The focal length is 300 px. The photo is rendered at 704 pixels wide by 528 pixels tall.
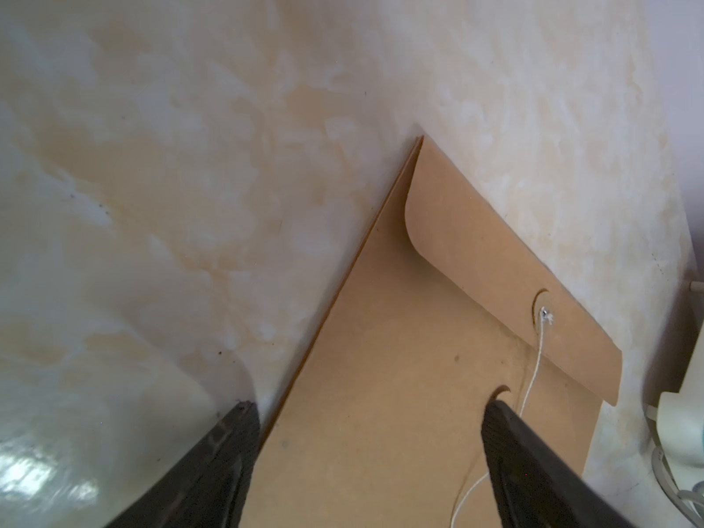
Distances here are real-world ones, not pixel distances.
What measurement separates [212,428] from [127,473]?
2.1 cm

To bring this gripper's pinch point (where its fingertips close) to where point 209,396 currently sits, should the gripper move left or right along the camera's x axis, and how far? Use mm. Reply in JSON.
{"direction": "left", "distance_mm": 45}

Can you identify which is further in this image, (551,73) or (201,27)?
(551,73)

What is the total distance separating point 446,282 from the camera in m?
0.128

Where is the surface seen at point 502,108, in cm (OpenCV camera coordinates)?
(7.1, -6.8, 13.3)

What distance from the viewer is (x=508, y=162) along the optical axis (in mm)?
140

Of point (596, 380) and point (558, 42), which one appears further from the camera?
point (596, 380)

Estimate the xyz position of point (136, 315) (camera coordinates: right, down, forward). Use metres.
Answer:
(-0.054, 0.012, 0.078)

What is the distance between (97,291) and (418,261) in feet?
0.325

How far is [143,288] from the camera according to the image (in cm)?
7.8

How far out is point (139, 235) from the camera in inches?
2.99

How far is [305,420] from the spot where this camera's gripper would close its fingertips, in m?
0.020

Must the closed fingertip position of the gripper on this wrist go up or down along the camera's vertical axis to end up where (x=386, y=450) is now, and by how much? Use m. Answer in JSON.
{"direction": "down", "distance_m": 0.022}

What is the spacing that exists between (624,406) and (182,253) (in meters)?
0.332

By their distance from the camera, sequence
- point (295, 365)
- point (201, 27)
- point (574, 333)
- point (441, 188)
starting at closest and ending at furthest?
point (201, 27) → point (295, 365) → point (441, 188) → point (574, 333)

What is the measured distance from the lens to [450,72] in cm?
11.6

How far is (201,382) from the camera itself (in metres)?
0.086

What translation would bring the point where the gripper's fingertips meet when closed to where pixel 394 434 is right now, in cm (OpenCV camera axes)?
(1.3, 1.7, 2.4)

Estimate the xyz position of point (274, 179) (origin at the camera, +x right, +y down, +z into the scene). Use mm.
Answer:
(-23, -24, 89)

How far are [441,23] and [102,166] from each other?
122mm

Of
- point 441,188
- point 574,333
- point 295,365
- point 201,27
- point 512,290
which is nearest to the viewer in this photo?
point 201,27

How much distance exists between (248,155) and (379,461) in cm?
11.4

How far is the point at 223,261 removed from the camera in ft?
0.279

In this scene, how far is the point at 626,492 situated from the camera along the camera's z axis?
0.840ft

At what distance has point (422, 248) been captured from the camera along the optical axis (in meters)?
0.113

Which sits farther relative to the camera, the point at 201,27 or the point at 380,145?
the point at 380,145

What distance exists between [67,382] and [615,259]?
0.962 ft
